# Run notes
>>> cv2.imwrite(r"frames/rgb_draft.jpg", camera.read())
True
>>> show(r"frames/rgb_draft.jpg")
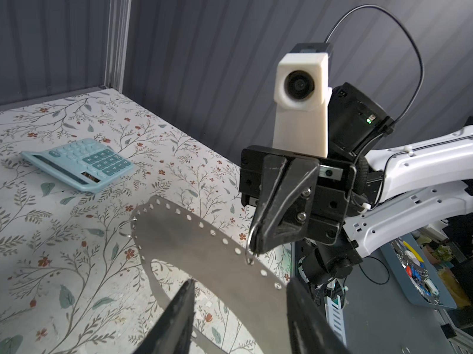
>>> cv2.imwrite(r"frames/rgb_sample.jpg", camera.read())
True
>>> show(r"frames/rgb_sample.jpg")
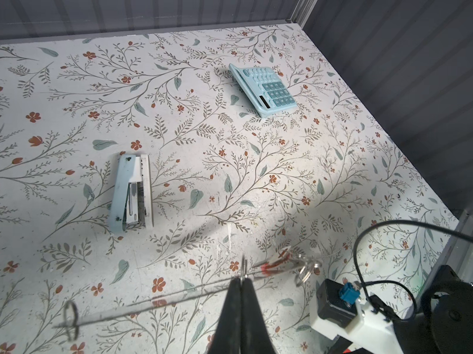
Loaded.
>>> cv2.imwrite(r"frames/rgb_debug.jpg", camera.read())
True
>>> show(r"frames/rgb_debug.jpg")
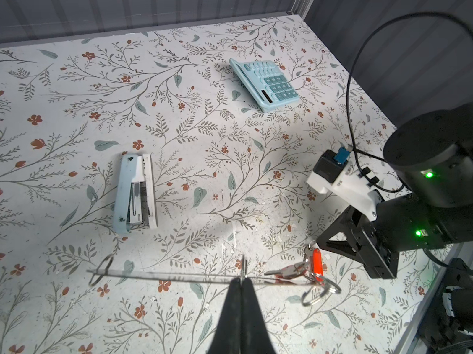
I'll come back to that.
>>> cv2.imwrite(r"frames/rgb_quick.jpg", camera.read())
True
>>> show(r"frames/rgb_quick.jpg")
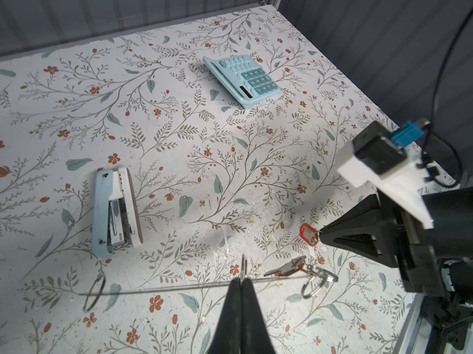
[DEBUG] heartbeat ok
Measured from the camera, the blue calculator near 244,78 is 41.6 cm away.
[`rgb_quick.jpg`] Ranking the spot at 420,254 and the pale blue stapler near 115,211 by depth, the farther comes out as the pale blue stapler near 115,211.
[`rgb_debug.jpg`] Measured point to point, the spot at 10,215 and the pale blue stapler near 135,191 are 14.4 cm apart.
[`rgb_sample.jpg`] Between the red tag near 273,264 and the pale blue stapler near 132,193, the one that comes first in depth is the pale blue stapler.
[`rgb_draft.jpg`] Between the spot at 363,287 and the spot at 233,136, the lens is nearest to the spot at 363,287.
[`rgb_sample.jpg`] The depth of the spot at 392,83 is 54.5 cm.
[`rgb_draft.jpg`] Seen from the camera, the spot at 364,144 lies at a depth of 22.5 cm.
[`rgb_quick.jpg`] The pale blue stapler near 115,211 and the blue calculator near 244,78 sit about 33.1 cm from each other.
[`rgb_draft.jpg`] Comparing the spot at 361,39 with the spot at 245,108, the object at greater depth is the spot at 245,108.
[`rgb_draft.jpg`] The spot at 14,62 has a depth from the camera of 43.9 cm.
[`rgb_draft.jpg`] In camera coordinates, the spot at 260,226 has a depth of 12.6 cm.
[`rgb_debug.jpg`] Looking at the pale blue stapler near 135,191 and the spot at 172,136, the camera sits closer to the pale blue stapler near 135,191.
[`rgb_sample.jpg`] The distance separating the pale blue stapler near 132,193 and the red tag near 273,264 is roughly 23.2 cm.
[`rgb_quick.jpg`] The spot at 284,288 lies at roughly 28.8 cm from the camera.
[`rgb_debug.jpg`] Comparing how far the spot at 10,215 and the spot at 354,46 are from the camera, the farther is the spot at 354,46.
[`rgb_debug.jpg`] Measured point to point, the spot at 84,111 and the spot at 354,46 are 70.5 cm apart.
